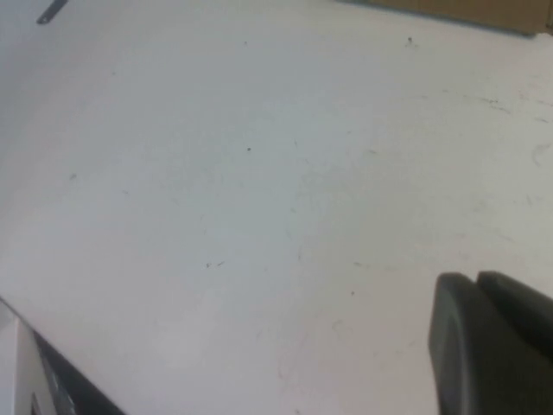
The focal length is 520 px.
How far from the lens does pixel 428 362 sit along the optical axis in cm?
34.4

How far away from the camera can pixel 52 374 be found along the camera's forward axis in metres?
0.419

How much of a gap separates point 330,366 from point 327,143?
212mm

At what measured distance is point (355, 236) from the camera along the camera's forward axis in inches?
16.47

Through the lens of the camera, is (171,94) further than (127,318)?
Yes

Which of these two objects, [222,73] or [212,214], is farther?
[222,73]

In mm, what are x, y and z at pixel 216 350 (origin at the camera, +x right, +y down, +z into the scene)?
(-39, 100, 394)

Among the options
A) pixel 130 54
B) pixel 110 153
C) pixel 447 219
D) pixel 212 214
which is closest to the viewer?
pixel 447 219

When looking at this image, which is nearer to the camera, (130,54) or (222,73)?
(222,73)

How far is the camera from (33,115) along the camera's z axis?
0.649 meters

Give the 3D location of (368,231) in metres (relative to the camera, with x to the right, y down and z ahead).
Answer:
(0.080, 0.010, 0.418)

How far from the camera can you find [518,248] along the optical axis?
37.5 cm

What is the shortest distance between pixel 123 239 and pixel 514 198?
33.6 cm

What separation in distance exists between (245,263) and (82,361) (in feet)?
0.501

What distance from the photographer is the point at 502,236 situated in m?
0.384

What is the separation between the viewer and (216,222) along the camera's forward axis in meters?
0.468

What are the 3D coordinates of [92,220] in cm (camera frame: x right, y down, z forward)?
(-17.3, 0.2, 51.4)

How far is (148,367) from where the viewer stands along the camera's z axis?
40.3 cm

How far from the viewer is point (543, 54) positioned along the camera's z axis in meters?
0.475

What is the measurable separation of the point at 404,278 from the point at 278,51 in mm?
318

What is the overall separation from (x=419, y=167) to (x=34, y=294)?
0.361m

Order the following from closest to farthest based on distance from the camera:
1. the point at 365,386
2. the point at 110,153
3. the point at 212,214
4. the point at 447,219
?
the point at 365,386 < the point at 447,219 < the point at 212,214 < the point at 110,153

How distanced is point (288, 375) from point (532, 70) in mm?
343
